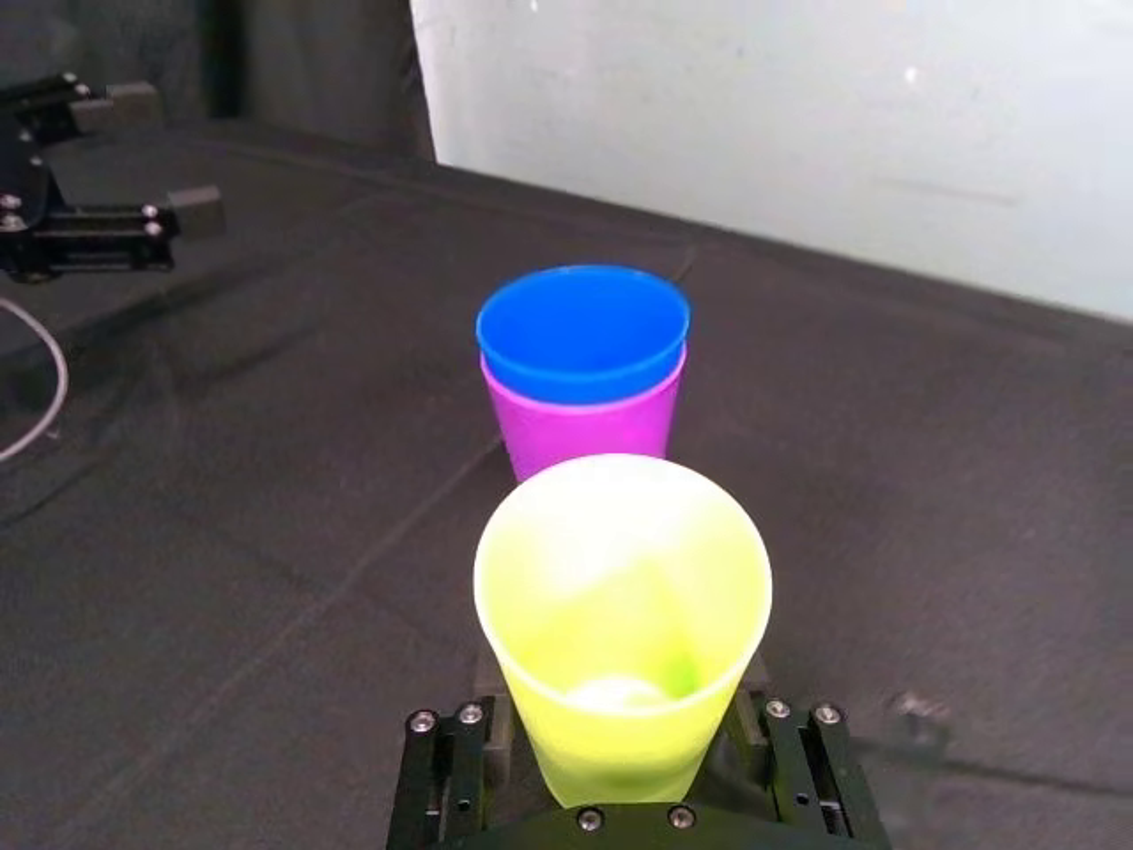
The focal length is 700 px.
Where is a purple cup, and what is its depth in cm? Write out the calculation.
Location: (544, 434)
Edge pixels: (498, 418), (672, 411)
Size in the image = √((672 − 498)² + (418 − 411)²) = 174 px
Physical size ≈ 5.4 cm
Depth = focal length × physical size ÷ size in the image = 700 × 5.4 ÷ 174 = 21.7 cm
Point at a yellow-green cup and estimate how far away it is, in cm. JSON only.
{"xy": [624, 574], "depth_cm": 17.4}
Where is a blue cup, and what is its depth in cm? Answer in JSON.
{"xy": [572, 335], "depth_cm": 24.5}
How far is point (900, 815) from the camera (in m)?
0.187
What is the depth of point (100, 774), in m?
0.204
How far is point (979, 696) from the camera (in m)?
0.211
